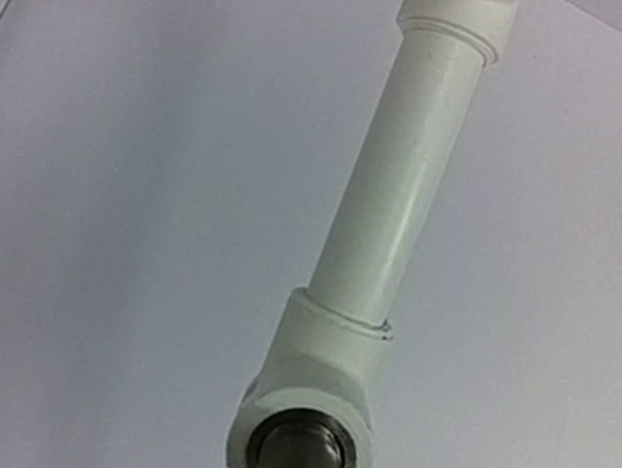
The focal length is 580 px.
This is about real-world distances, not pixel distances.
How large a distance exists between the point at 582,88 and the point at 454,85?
544mm

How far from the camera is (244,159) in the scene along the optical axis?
21.67 inches

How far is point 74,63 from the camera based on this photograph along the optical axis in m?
0.54

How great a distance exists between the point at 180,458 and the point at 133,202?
9.73 inches

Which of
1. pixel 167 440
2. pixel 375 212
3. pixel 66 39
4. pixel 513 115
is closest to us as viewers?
pixel 375 212

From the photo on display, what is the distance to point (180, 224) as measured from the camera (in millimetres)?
535

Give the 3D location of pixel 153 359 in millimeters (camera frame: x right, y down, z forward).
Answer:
(-146, 116, 516)

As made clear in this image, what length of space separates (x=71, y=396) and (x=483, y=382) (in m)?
0.41

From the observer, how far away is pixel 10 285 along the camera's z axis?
1.667 feet

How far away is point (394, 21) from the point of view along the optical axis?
1.932 feet

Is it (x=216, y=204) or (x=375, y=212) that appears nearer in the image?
(x=375, y=212)

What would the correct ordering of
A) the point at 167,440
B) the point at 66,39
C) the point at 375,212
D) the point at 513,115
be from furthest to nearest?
the point at 513,115 > the point at 66,39 > the point at 167,440 > the point at 375,212

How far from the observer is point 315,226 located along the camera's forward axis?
0.55 m

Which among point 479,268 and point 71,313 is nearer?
point 71,313

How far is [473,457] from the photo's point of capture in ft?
1.77

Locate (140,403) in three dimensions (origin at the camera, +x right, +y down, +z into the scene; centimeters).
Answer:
(-16.0, 15.8, 50.9)

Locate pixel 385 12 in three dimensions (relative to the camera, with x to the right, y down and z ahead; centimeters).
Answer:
(8.1, -23.8, 58.9)

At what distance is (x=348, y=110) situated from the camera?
569mm

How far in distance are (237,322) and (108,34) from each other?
32.4 cm

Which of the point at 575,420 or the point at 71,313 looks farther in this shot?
the point at 575,420

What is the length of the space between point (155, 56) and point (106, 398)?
1.116ft

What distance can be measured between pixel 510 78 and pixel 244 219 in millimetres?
329

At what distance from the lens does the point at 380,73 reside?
57.8cm
